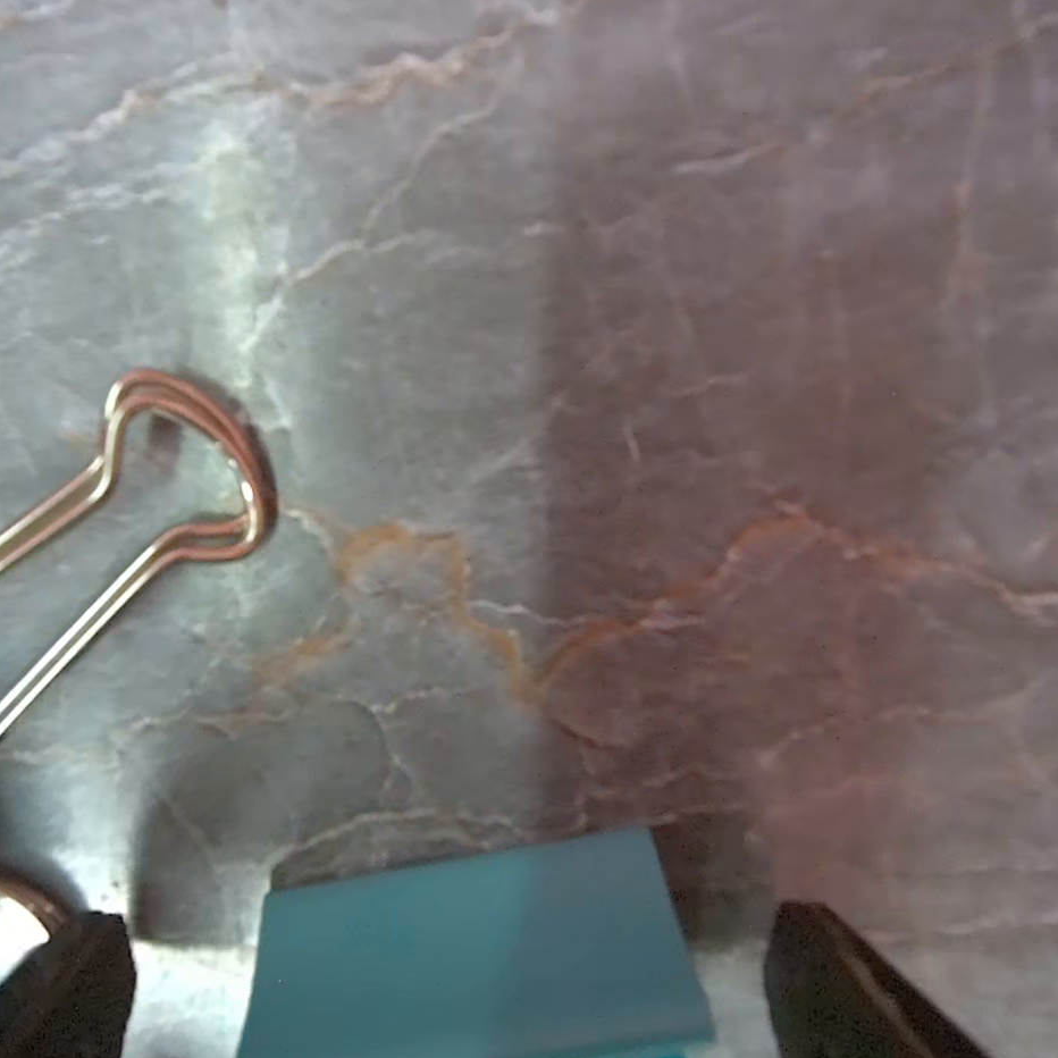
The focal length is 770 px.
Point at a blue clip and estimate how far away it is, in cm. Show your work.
Position in the image: (478, 996)
Endpoints: (238, 1049), (693, 968)
Size in pixels = sqrt((693 - 238)^2 + (1049 - 968)^2) = 462 px
Physical size ≈ 5.1 cm
Distance from the camera = focal length * physical size / size in pixels = 770 * 5.1 / 462 = 8.5 cm
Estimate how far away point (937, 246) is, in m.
0.088
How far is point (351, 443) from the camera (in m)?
0.093
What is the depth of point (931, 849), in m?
0.099
